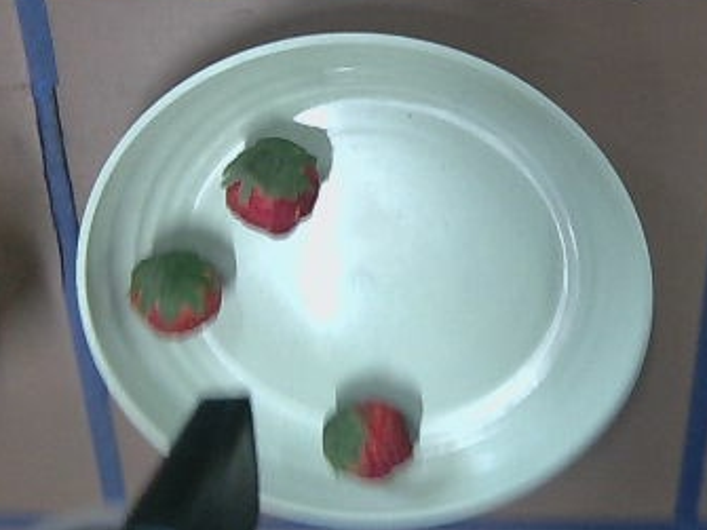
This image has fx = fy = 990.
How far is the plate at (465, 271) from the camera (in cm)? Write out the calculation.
Real span ≈ 19.6 cm
Edge pixels: (79, 281), (651, 281)
Apparent span = 651 - 79 = 572 px
Depth = focal length * real span / apparent span = 990 * 19.6 / 572 = 33.9 cm
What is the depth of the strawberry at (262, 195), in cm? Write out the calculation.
Real span ≈ 3.0 cm
Edge pixels: (240, 219), (305, 153)
Apparent span = sqrt((305 - 240)^2 + (219 - 153)^2) = 93 px
Depth = focal length * real span / apparent span = 990 * 3.0 / 93 = 31.9 cm
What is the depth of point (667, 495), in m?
0.408
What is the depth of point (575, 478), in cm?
40.4
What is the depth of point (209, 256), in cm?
35.5
